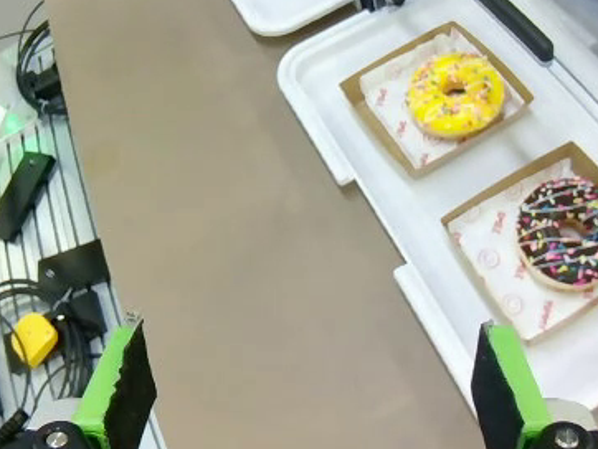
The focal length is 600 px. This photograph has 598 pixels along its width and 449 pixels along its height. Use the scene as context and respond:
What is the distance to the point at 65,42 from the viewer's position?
2.555ft

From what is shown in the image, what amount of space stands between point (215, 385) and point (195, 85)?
34.7 cm

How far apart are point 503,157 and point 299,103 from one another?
206mm

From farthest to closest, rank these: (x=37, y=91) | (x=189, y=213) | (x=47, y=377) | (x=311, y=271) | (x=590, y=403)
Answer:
(x=37, y=91)
(x=47, y=377)
(x=189, y=213)
(x=311, y=271)
(x=590, y=403)

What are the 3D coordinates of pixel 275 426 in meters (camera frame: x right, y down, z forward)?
(-0.019, 0.168, 0.479)

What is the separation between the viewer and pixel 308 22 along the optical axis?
0.644 meters

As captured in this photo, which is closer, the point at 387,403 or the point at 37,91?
the point at 387,403

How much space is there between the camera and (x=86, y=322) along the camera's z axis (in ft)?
2.355

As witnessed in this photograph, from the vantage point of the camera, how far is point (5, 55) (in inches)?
40.13

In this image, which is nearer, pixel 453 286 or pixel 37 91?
pixel 453 286

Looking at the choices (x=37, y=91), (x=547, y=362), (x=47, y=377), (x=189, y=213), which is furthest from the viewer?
(x=37, y=91)

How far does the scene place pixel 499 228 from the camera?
499 mm

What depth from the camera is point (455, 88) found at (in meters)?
0.544

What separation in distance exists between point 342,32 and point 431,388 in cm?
37.7

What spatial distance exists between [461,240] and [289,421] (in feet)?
0.690

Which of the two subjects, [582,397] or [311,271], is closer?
[582,397]

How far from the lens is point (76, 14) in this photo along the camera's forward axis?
0.802 m

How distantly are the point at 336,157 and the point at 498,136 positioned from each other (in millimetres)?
155

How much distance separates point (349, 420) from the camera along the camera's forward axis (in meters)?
0.468

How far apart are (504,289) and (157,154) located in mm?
386

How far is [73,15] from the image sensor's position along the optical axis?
0.803 metres

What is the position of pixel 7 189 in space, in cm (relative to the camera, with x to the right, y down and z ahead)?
(-45.1, -4.9, 85.3)

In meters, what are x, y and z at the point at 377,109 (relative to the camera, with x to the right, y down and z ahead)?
(0.078, -0.113, 0.582)
